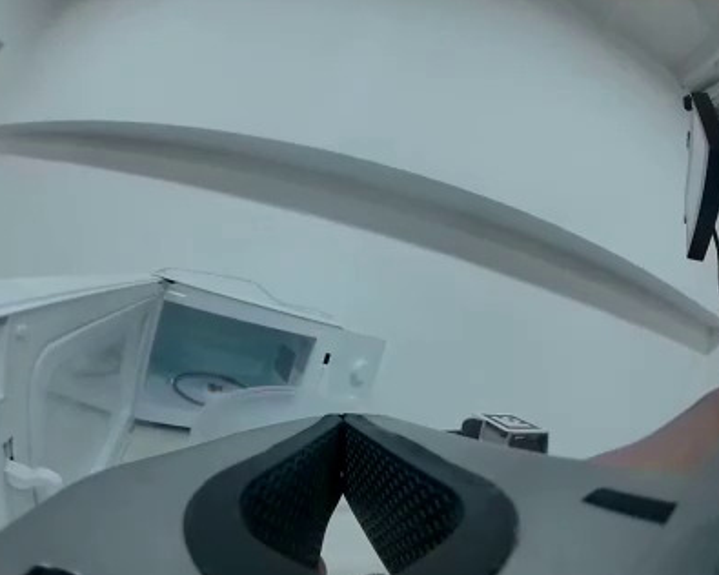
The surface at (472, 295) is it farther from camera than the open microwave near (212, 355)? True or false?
true

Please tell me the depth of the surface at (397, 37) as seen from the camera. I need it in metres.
0.810 metres

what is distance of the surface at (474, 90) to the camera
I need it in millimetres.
795 millimetres

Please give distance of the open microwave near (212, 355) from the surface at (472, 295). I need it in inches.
31.8 inches

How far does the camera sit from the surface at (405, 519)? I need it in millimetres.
70 millimetres

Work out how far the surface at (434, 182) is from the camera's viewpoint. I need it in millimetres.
770 millimetres

